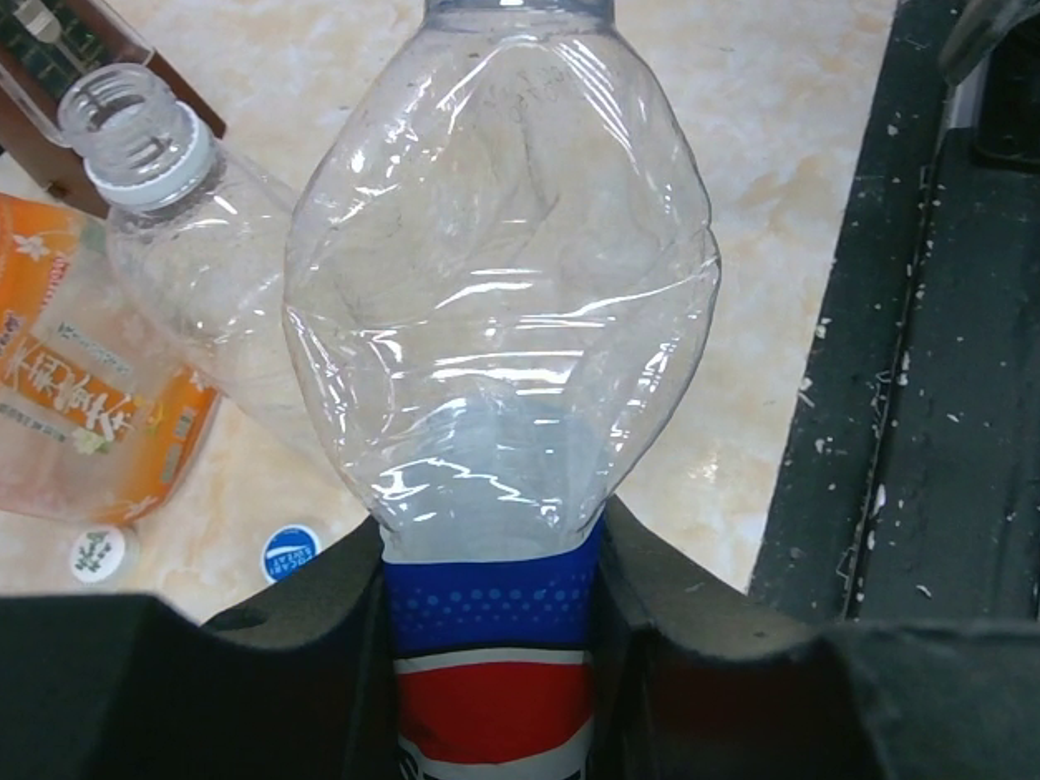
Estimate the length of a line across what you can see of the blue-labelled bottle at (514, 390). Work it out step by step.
Actual size ≈ 5.0 cm
Opposite edges: (304, 390), (682, 390)
Size in pixels = 682 − 304 = 378 px
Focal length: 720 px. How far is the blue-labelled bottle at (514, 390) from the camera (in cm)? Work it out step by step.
Distance from the camera = focal length × actual size / size in pixels = 720 × 5.0 / 378 = 9.5 cm
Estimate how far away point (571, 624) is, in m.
0.09
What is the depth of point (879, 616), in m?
0.28
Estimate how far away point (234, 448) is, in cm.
36.4
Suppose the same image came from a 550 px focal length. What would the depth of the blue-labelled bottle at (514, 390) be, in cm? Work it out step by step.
Distance from the camera = focal length × actual size / size in pixels = 550 × 5.0 / 378 = 7.3 cm
